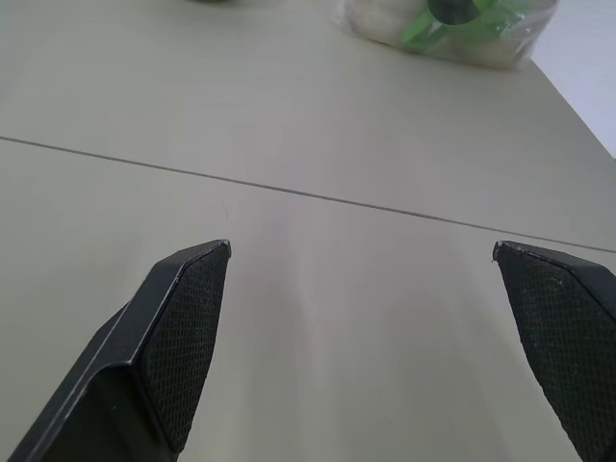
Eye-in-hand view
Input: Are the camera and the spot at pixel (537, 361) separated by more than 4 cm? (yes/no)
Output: yes
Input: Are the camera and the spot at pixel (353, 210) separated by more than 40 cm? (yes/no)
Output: no
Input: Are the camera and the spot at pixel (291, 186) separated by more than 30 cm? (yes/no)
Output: no
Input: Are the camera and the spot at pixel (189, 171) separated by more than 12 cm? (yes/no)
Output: yes
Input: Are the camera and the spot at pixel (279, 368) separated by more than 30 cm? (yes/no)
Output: no
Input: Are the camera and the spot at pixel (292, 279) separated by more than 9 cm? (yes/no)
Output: yes
